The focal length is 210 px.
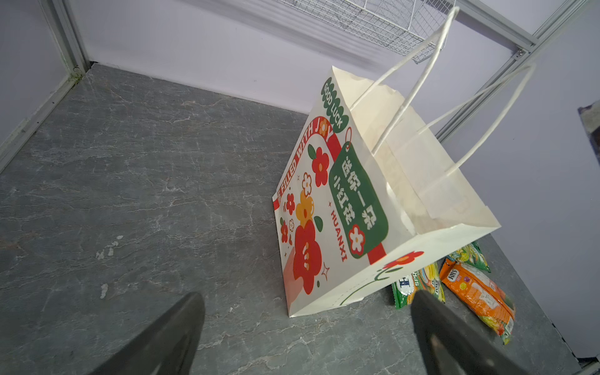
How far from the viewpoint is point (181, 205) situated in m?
0.37

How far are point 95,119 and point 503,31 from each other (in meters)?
1.03

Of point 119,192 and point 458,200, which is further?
point 119,192

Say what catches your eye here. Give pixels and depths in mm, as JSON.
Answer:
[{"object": "paper bag", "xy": [357, 276], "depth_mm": 194}]

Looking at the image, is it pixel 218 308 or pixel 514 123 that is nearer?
pixel 218 308

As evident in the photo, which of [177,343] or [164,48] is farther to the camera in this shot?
[164,48]

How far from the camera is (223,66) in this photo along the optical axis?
1.872 ft

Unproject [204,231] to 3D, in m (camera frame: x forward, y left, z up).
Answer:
(0.358, 0.170, -0.074)

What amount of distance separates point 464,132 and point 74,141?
1157 mm

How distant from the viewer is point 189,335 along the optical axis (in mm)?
85

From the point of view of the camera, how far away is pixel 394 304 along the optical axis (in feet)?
1.33

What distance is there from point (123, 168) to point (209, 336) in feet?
1.00

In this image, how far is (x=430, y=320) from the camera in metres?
0.08

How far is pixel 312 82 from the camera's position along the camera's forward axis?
0.65 meters

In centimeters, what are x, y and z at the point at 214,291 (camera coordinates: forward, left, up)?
(31.3, 13.4, -14.9)

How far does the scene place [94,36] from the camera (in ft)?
1.57

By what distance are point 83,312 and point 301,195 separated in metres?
0.30

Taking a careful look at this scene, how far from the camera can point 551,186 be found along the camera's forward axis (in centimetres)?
61.7
